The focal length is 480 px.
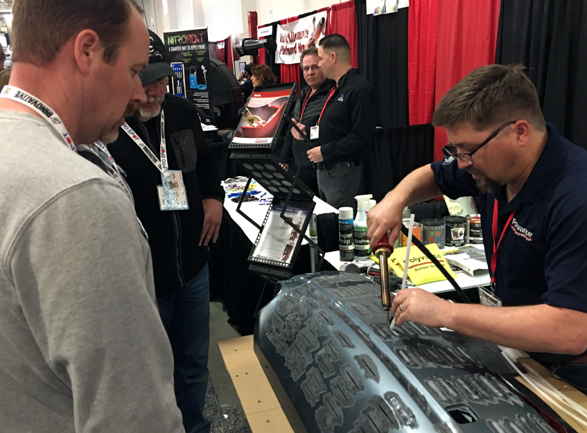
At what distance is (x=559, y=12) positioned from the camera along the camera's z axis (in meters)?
3.11

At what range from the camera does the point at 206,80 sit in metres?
6.32

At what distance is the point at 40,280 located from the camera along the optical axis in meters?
0.56

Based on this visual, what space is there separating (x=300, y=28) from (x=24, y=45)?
6.55m

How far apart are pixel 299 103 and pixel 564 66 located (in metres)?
1.95

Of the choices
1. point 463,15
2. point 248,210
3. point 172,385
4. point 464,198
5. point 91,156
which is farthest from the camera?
point 463,15

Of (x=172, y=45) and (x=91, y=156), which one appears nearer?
(x=91, y=156)

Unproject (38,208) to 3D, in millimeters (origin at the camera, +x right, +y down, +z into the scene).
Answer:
(-285, -9, 548)

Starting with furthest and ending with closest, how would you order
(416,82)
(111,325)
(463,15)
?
1. (416,82)
2. (463,15)
3. (111,325)

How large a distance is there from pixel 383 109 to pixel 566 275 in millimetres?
4261

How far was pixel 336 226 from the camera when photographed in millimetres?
2506

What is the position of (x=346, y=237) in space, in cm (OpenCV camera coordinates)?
(24, 10, 214)

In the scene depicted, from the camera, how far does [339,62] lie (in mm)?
3430

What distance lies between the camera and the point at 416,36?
440 centimetres

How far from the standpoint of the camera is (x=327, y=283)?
1387 millimetres

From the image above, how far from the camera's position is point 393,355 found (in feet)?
3.28

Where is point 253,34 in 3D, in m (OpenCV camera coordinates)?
(-0.74, -3.43, 9.03)

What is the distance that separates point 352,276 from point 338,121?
6.90 feet

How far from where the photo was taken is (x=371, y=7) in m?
4.93

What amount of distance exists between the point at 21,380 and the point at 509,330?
0.98 meters

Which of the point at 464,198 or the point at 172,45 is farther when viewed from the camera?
the point at 172,45

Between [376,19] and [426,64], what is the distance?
971 millimetres

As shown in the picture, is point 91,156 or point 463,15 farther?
point 463,15
